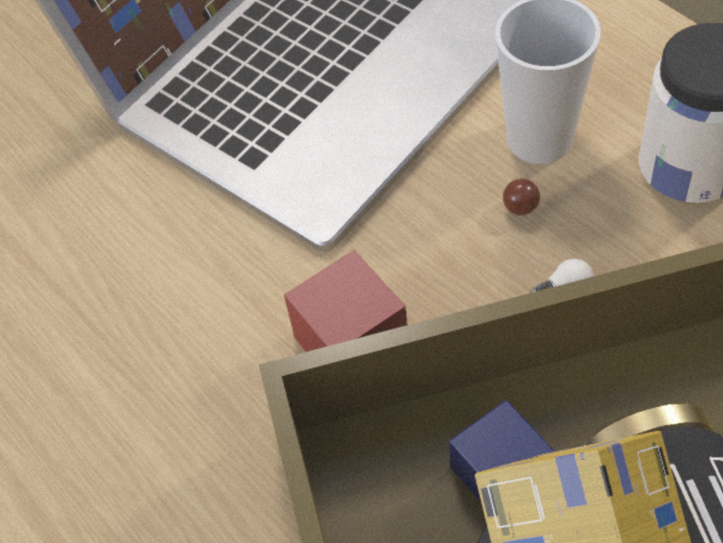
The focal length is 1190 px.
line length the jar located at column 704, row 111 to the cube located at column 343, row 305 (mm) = 252
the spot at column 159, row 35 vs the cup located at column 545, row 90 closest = cup located at column 545, row 90
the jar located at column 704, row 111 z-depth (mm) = 747
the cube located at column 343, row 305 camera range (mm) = 735
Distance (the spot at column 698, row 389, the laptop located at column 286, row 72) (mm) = 379
